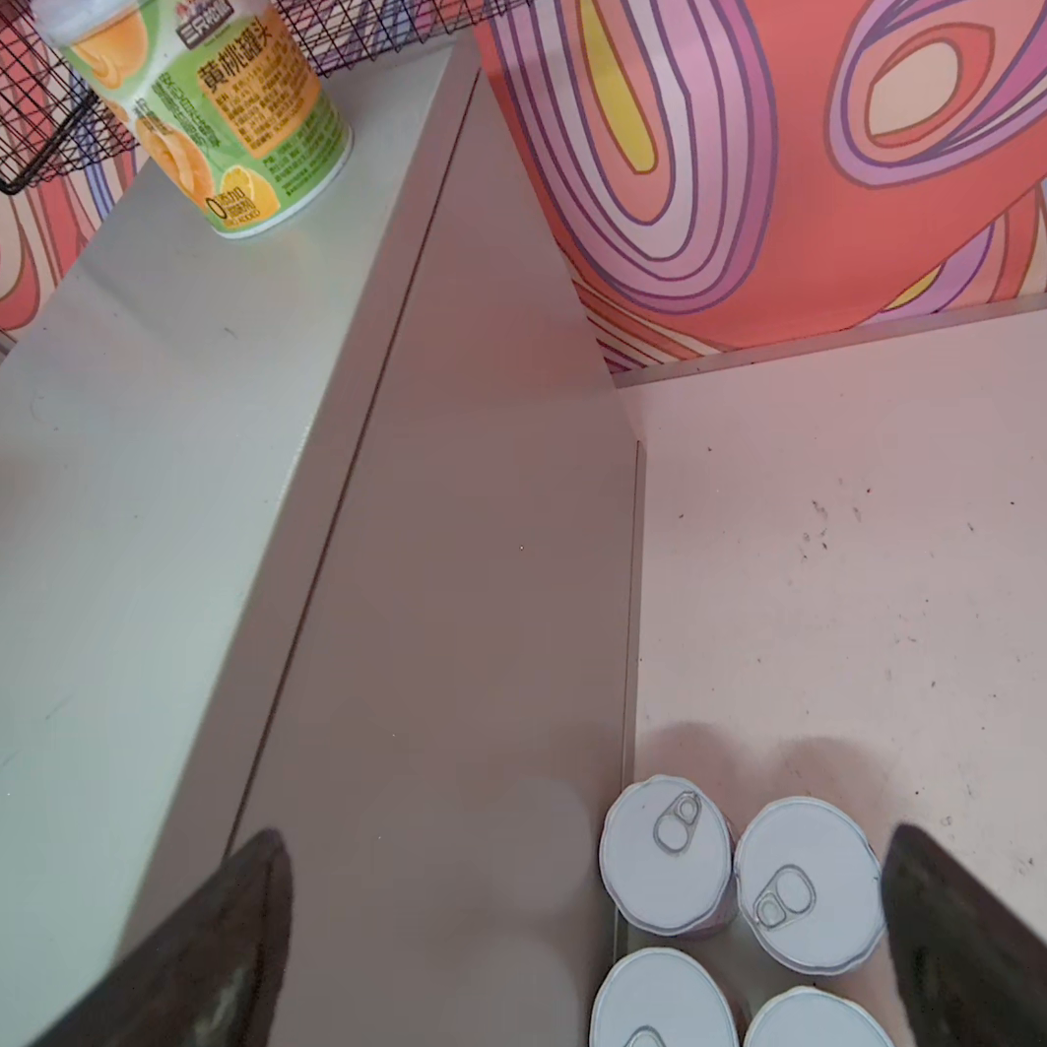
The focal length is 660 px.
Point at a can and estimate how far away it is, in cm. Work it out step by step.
Location: (157, 14)
Opposite edges: (130, 129), (279, 15)
Size in the image = √((279 − 130)² + (129 − 15)²) = 188 px
True size ≈ 6.9 cm
Distance from the camera = focal length × true size / size in the image = 660 × 6.9 / 188 = 24.2 cm
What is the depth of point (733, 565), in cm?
51.5
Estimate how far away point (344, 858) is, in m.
0.186
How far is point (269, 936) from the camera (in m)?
0.087
